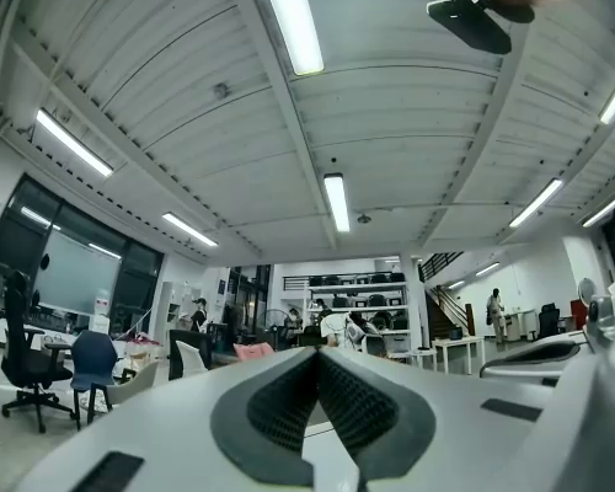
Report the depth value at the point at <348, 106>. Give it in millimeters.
1413 mm
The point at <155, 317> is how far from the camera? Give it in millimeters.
3114 mm
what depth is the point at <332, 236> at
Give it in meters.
3.297 m
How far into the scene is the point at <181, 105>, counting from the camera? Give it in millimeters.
1321 mm
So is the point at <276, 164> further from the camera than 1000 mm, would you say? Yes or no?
yes
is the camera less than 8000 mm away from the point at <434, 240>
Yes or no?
yes
